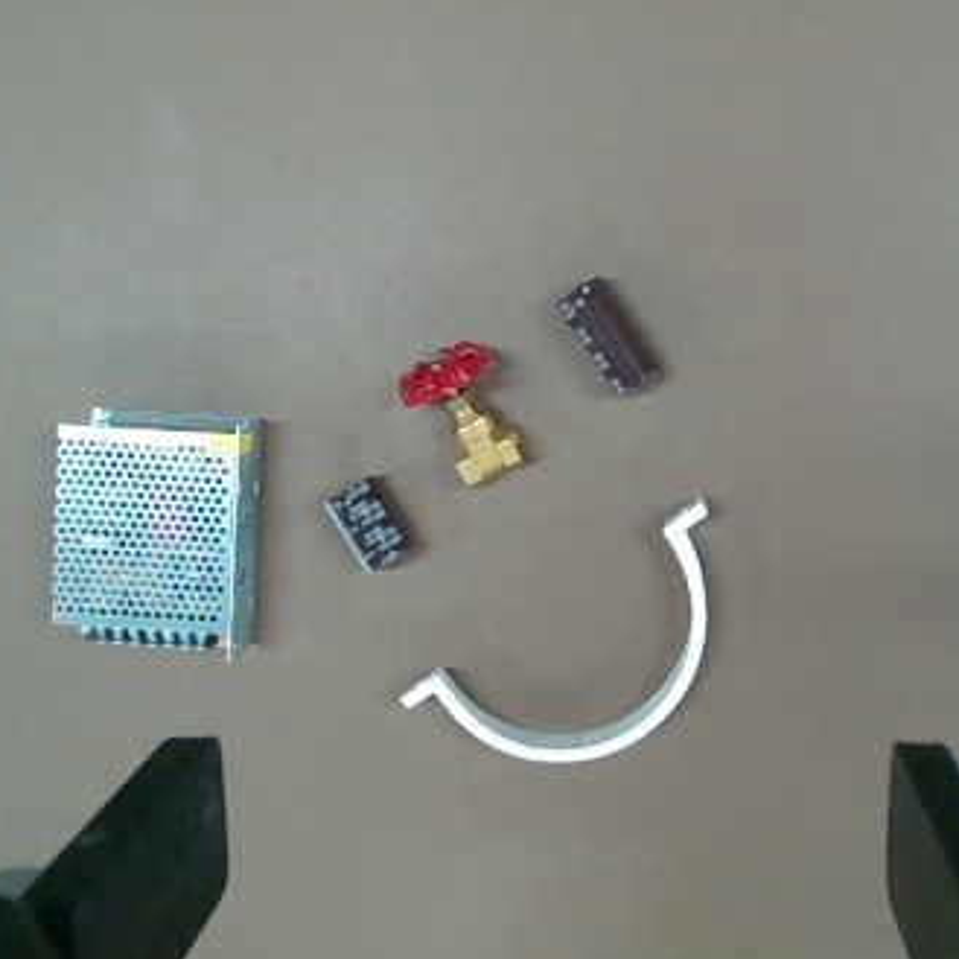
**can you tell me if the white curved clip is down or up from the perforated metal power supply box @ 155,488 in the picture?**
down

**Hey, can you tell me if the perforated metal power supply box @ 155,488 is narrower than 0.07 meters?**
no

**If the camera stays put, does the perforated metal power supply box @ 155,488 need to go right or left to end up horizontally centred?**
right

**To place the white curved clip at the perforated metal power supply box @ 155,488, which direction across the image would it travel, left or right?**
left

